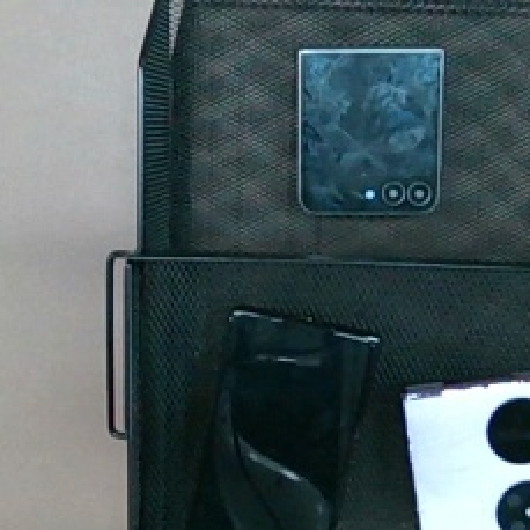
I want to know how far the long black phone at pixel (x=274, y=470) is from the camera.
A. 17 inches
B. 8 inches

A.

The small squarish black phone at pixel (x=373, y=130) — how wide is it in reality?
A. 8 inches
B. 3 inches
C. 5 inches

B.

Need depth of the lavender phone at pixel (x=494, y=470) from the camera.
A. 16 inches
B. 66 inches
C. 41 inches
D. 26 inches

A.

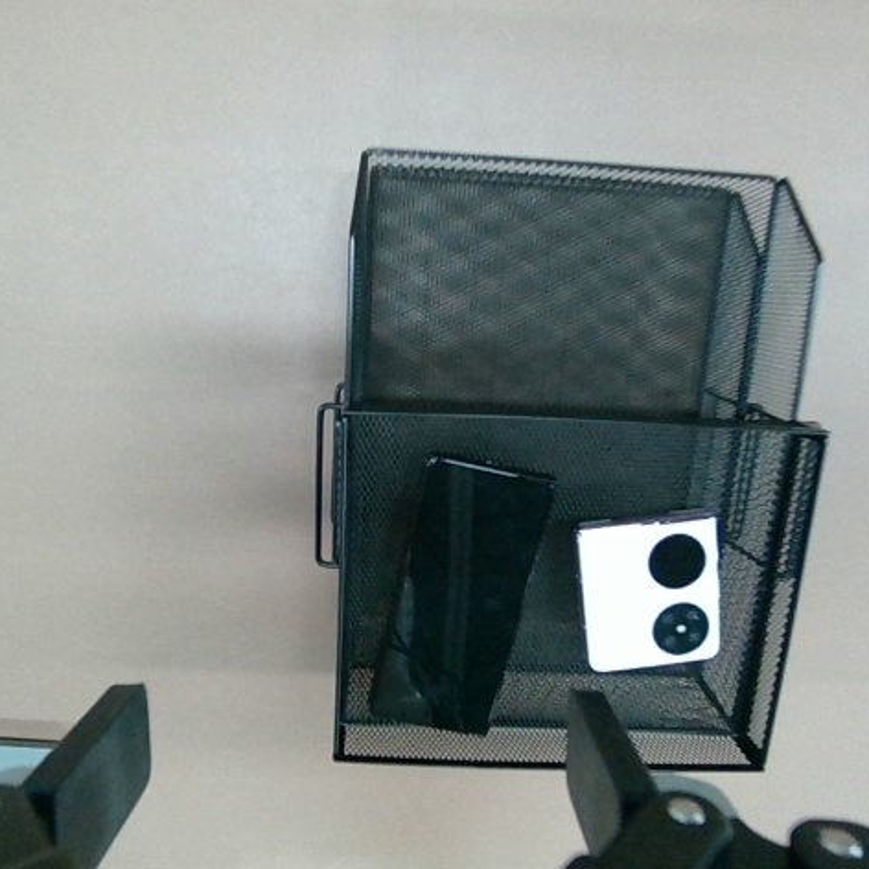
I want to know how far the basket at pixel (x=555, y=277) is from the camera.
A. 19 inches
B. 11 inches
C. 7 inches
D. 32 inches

A.

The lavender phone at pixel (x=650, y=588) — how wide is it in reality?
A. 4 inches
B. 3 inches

B.

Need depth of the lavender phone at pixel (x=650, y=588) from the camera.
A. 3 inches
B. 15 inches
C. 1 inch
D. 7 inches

B.

